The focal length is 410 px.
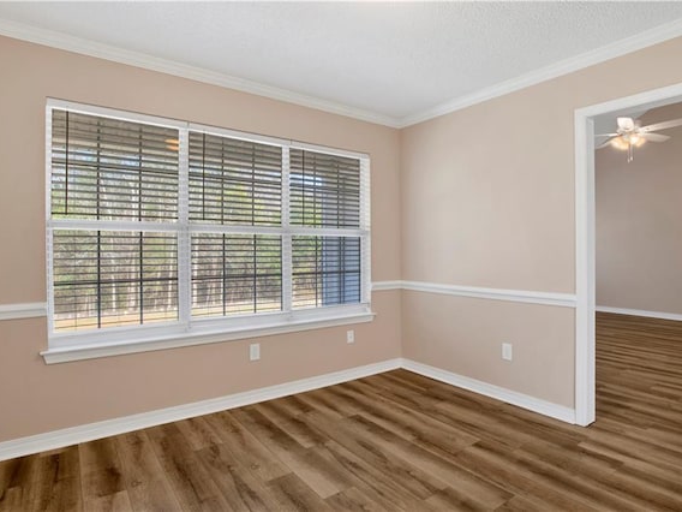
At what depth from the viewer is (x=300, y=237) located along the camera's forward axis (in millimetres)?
3649

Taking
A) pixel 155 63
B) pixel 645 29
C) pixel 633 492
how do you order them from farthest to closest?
1. pixel 155 63
2. pixel 645 29
3. pixel 633 492

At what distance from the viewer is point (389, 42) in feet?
8.48

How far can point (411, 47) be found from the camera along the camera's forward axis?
104 inches

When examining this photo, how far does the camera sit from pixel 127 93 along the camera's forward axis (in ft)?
9.28

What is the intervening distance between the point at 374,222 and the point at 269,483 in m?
2.52

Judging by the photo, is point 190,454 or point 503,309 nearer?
point 190,454

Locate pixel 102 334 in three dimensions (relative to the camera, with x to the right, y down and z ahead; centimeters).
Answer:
(-158, 52, 279)

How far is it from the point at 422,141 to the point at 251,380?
2.69 m

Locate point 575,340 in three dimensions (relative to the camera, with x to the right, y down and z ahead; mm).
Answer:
(1649, 594, 2821)

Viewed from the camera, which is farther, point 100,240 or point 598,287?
point 598,287

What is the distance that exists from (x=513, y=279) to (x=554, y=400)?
3.07 ft

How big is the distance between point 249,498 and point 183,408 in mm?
1187

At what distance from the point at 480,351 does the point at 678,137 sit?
5.80 m

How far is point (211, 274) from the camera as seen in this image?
10.4 ft

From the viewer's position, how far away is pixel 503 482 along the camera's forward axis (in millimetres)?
2127

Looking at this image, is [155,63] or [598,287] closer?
[155,63]

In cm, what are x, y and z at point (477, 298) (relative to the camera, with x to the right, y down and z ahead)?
(118, 37, 351)

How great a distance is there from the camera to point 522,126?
3.15 meters

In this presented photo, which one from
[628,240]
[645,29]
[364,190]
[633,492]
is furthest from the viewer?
[628,240]

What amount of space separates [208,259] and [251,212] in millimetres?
508

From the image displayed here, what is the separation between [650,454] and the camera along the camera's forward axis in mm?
2355

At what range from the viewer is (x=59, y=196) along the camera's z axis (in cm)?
265
